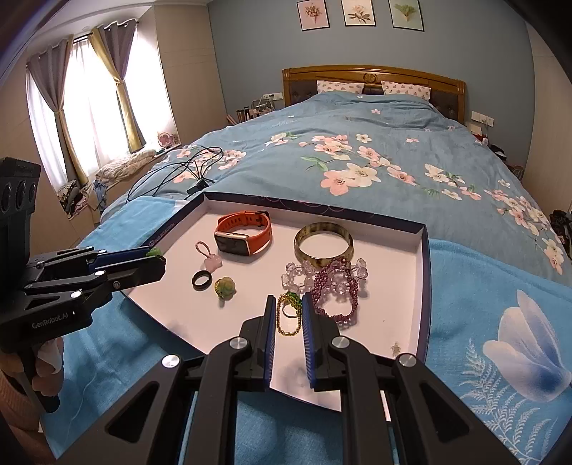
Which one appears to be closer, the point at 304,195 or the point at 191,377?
the point at 191,377

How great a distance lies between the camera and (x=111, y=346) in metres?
0.158

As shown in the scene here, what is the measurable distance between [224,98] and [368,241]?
2.989 meters

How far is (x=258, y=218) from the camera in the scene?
26.3 cm

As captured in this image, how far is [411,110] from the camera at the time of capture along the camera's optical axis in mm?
1168

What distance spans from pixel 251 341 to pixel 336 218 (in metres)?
0.182

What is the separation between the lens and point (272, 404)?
4.86 inches

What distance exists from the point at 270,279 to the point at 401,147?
2.619ft

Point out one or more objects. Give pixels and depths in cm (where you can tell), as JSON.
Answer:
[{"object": "pink loop charm", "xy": [207, 258], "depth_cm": 23.0}, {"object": "plain black ring", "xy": [202, 280]}]

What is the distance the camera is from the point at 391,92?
1.326 m

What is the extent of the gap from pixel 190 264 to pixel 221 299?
0.071 m

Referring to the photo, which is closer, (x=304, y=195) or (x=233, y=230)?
(x=233, y=230)

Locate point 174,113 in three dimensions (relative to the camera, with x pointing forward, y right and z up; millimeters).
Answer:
(1819, -1221, 1451)

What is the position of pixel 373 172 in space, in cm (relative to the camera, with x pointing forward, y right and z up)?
(47.7, 20.6, 17.9)

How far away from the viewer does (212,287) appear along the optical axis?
208 mm

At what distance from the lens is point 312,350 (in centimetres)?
7.7

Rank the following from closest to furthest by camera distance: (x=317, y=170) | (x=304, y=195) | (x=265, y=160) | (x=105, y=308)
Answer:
(x=105, y=308), (x=304, y=195), (x=317, y=170), (x=265, y=160)

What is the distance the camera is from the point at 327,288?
0.181 m
